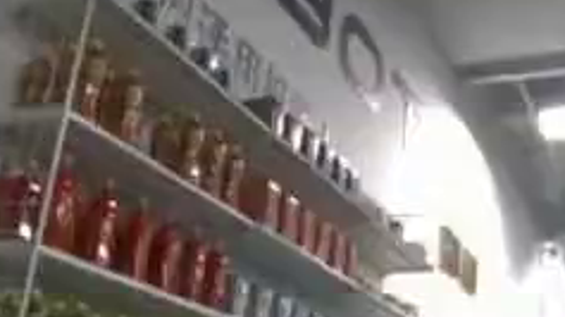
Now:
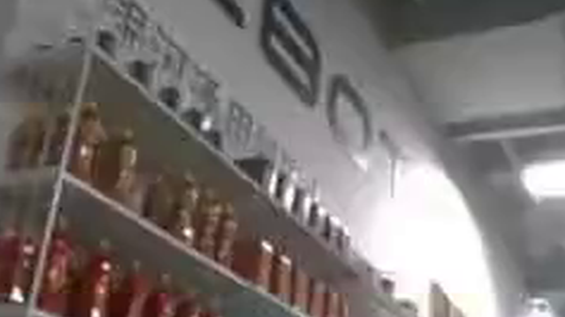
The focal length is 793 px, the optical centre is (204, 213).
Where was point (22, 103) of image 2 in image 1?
[27, 41]
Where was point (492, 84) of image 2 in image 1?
[508, 25]
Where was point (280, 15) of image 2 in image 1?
out of view
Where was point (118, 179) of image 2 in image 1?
[123, 119]
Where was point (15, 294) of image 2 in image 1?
[23, 231]
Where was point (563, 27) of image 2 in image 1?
out of view
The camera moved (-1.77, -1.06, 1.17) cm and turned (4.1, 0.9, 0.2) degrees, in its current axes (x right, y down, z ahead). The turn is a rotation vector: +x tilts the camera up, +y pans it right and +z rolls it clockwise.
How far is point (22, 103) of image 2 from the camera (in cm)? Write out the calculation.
Same point in image 1: (27, 41)
Lens distortion: small
With the camera's turn undone = (27, 41) rotated by (-4.1, -0.9, -0.2) degrees = (16, 100)
Shift in x = 16 - 22 = -6 px, too small to triangulate
Depth: about 197.2 cm
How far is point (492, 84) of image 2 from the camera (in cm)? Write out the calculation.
Same point in image 1: (508, 25)
Lens distortion: small
With the camera's turn undone = (508, 25) rotated by (-4.1, -0.9, -0.2) degrees = (489, 84)
Shift in x = 489 - 492 = -3 px, too small to triangulate
Depth: about 535.4 cm
